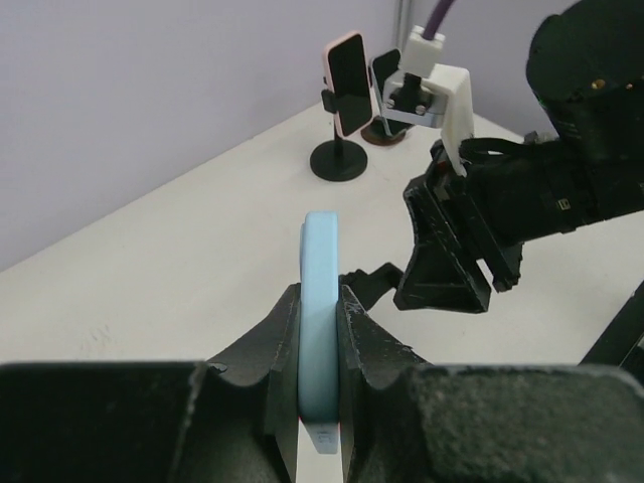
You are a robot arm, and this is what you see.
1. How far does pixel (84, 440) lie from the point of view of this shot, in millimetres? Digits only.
30
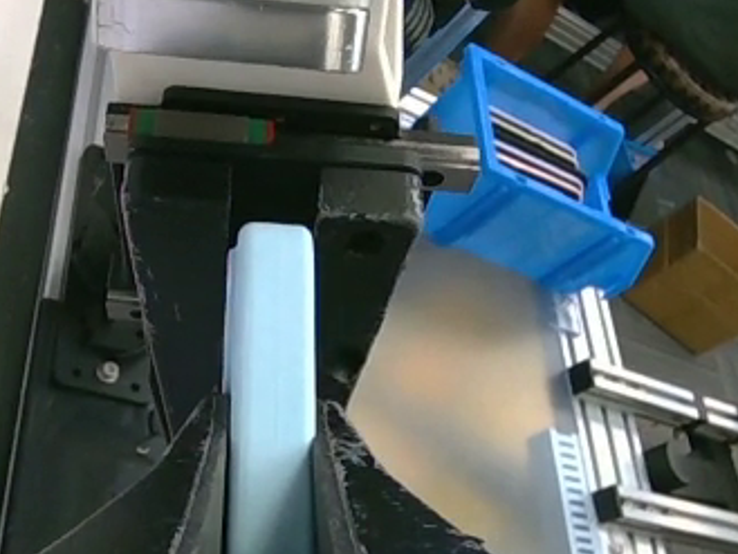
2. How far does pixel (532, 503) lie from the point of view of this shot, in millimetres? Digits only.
754
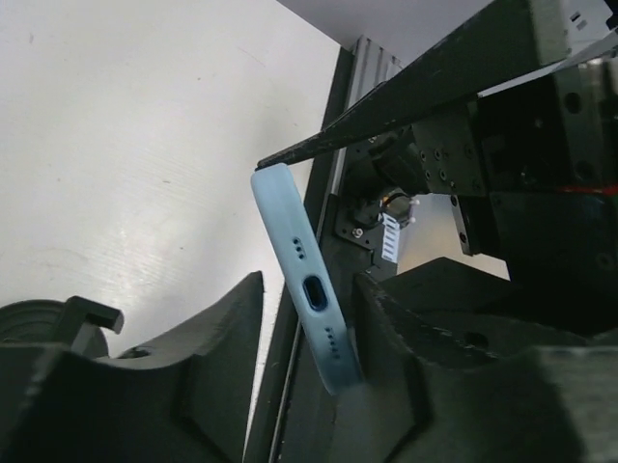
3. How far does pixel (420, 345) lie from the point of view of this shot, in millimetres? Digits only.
79
